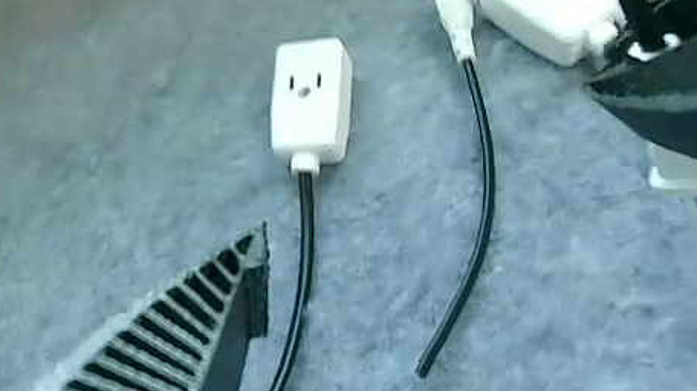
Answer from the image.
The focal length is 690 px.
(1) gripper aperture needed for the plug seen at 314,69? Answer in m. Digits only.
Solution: 0.032
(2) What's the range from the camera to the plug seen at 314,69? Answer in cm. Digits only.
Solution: 28.2
